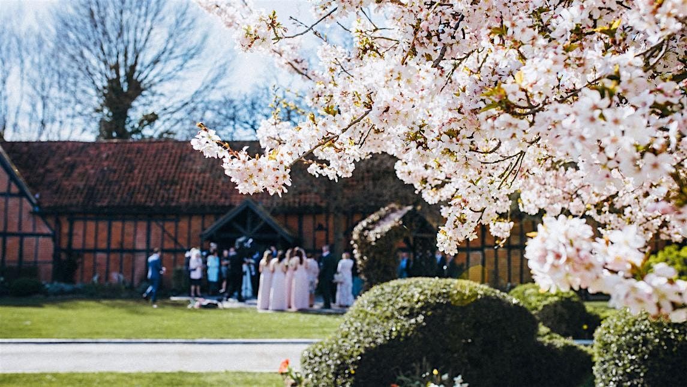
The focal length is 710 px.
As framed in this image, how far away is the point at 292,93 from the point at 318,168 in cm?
91

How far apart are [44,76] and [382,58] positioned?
30450 mm

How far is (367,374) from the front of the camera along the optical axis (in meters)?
5.68

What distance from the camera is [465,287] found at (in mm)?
6203

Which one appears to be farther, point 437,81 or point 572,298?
point 572,298

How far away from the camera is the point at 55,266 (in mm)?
22969

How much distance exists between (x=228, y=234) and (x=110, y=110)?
10.6m

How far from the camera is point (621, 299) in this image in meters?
1.82

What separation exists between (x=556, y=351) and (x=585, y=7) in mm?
4999

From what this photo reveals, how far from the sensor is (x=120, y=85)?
2983 centimetres

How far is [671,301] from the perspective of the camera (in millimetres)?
1844

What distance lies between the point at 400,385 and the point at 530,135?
10.7 ft

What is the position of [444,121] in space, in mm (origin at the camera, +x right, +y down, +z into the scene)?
(467, -335, 3291)

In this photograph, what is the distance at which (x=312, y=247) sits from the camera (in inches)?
906

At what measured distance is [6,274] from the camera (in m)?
22.2

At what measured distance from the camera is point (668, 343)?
5672 millimetres

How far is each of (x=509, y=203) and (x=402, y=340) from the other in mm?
1649

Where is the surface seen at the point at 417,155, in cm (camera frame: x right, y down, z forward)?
(37, -19, 355)

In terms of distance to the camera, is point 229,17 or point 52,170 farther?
point 52,170

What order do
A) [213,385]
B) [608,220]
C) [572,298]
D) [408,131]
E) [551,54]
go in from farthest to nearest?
[572,298] > [213,385] > [608,220] > [408,131] > [551,54]

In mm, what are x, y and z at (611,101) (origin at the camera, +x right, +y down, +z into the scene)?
(800, -273, 2119)

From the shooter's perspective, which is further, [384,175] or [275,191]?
[384,175]

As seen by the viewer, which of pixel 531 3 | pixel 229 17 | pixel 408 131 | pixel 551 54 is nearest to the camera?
pixel 551 54
